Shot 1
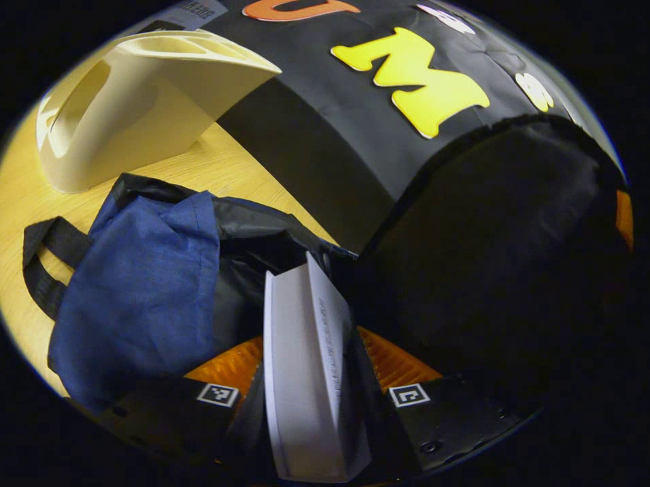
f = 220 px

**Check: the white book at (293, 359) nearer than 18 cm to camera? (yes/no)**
yes

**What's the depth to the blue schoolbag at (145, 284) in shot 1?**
Approximately 9.4 cm.

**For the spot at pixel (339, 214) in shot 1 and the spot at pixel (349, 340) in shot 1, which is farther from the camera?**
It's the spot at pixel (339, 214) in shot 1.

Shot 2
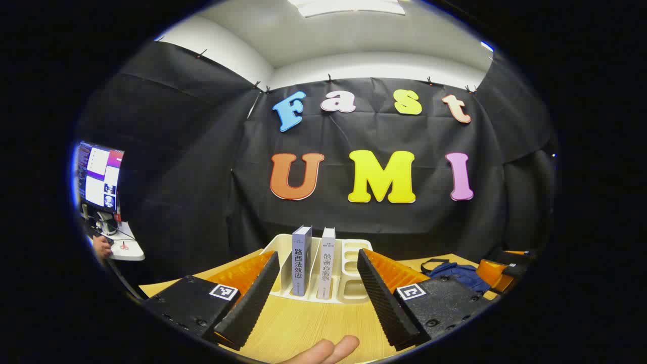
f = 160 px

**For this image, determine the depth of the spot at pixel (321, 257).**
36.1 cm or so.

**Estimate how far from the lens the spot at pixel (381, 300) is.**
Estimated at 7.0 cm.

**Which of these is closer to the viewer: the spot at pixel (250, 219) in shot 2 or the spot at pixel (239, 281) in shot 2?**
Looks like the spot at pixel (239, 281) in shot 2.

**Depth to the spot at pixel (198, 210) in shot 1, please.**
Its depth is about 14.4 cm.

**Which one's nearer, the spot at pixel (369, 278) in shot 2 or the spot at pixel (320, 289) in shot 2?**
The closer one is the spot at pixel (369, 278) in shot 2.

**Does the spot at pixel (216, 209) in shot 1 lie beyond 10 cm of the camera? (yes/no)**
yes

